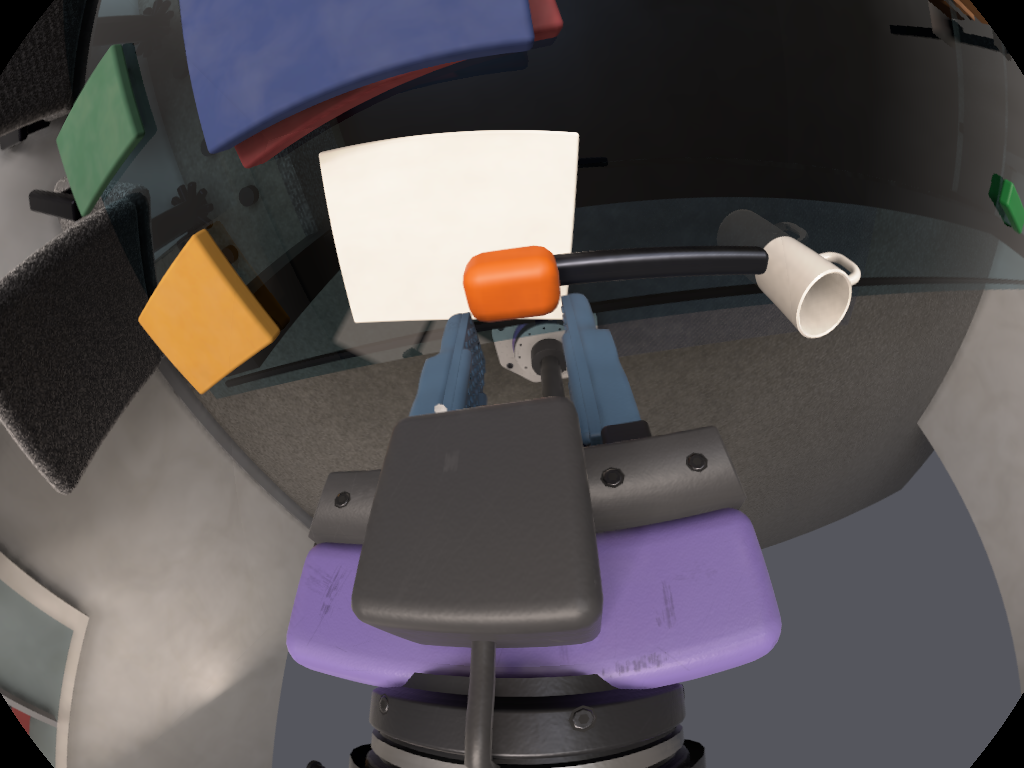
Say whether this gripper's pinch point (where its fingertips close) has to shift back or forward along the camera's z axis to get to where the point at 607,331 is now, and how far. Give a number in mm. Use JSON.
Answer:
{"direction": "back", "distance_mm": 37}

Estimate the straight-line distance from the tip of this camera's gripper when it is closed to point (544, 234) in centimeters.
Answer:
17.4

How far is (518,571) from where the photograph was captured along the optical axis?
3.7 cm

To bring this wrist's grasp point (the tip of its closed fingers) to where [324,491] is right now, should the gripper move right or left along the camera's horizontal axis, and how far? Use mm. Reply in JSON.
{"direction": "left", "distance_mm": 50}

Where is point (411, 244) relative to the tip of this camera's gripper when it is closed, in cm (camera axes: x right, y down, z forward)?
(-9.4, -10.1, 14.1)

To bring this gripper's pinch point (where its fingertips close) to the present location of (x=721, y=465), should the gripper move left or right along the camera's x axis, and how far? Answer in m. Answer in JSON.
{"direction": "right", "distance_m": 0.038}

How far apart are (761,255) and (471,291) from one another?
0.434ft

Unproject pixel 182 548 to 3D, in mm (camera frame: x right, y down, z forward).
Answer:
(-1725, 861, 1179)

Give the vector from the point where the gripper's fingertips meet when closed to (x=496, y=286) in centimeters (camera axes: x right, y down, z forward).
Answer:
(-1.0, -1.3, -2.6)

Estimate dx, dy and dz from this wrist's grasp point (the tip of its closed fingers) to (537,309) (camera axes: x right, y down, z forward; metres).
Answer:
(0.006, -0.005, -0.019)

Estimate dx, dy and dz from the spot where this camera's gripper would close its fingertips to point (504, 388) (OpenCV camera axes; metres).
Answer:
(-0.034, 0.041, 1.268)

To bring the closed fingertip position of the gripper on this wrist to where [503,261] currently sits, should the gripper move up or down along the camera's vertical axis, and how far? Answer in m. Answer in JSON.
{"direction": "up", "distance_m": 0.023}

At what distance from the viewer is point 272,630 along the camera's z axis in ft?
5.198

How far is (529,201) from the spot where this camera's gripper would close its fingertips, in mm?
173

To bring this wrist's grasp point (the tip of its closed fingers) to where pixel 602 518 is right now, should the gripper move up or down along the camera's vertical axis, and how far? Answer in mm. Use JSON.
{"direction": "down", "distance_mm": 48}

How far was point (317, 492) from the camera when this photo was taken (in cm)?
204.6

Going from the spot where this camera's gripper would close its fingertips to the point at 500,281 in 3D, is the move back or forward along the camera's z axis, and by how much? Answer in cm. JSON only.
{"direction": "back", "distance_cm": 2.7}

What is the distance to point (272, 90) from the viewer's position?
0.494 ft

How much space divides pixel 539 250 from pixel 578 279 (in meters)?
0.021
